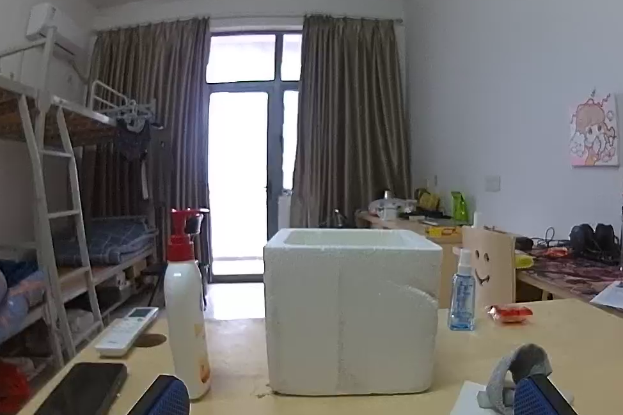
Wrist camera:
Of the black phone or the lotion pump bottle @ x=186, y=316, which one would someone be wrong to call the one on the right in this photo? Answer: the black phone
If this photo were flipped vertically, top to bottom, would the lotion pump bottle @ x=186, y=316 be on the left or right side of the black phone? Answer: right
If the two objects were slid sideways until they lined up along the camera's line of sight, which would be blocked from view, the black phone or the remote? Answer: the remote
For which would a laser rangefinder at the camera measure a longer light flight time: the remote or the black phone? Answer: the remote
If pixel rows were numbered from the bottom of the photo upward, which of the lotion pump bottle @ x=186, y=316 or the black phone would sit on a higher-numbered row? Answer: the lotion pump bottle
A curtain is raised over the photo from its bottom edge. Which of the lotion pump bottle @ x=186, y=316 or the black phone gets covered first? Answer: the black phone
